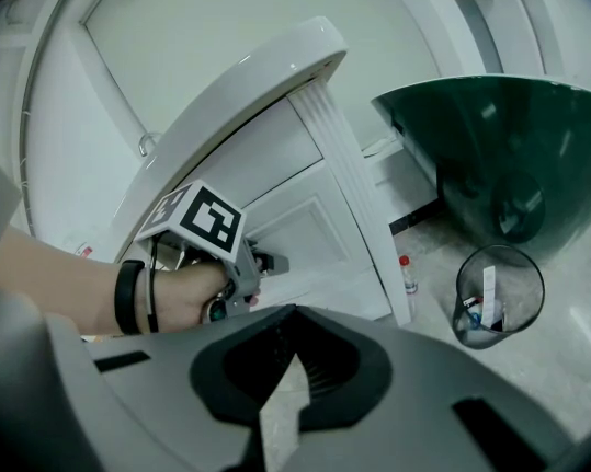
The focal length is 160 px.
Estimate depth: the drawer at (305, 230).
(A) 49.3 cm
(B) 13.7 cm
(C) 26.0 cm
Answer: C
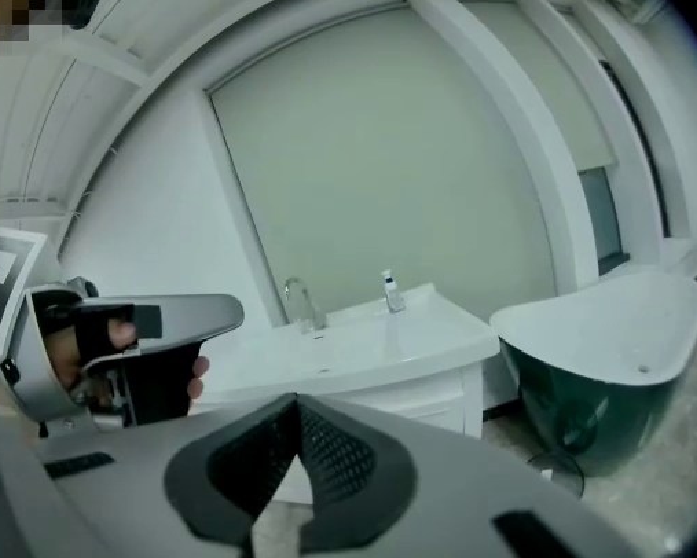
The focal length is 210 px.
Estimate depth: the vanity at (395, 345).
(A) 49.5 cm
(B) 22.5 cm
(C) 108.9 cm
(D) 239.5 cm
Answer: A
